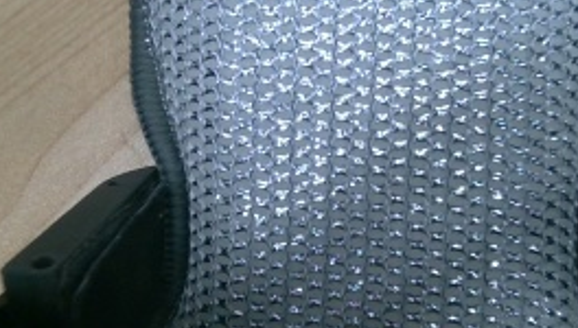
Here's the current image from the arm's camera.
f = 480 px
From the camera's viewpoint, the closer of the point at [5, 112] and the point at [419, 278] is the point at [419, 278].
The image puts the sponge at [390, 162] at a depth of 7.9 cm.
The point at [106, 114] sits 11.1 cm from the camera.
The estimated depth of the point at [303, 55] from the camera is 8.0 cm.
